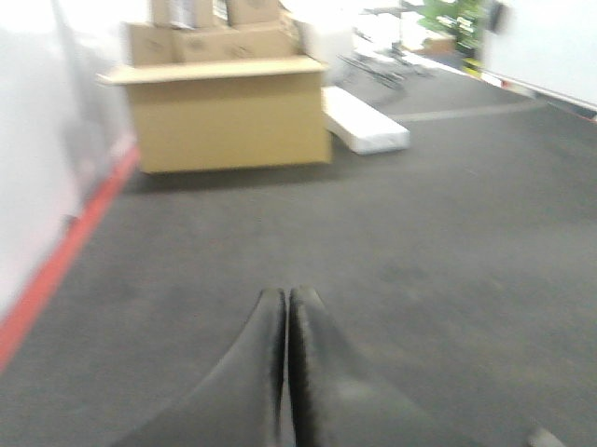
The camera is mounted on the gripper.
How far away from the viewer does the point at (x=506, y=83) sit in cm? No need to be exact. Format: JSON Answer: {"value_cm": 175}
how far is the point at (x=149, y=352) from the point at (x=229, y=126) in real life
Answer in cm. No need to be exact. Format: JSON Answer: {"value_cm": 62}
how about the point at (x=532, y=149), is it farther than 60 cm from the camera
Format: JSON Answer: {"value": true}
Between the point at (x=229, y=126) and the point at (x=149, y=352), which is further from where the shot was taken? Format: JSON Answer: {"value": "point at (x=229, y=126)"}
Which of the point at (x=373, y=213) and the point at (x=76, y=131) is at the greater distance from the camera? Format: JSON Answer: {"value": "point at (x=76, y=131)"}
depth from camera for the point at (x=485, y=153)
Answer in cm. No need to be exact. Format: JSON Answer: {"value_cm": 111}
